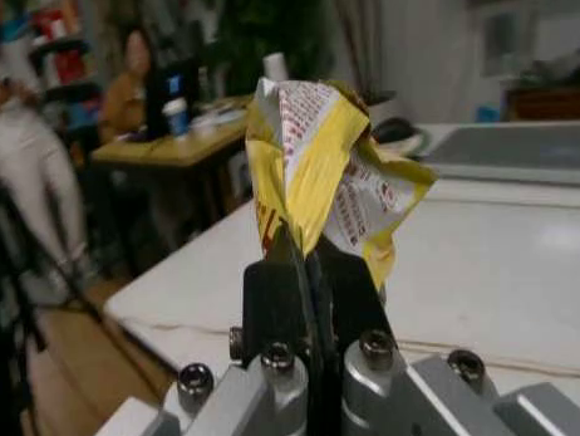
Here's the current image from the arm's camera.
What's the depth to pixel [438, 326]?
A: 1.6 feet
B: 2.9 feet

A: 1.6 feet

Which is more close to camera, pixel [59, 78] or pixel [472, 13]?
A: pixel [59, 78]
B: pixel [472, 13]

B: pixel [472, 13]

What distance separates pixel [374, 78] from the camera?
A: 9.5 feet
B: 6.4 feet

A: 9.5 feet

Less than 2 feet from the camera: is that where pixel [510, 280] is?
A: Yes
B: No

A: Yes

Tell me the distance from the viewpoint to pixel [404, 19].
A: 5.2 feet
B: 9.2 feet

B: 9.2 feet

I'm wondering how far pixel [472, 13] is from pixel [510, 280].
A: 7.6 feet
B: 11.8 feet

A: 7.6 feet

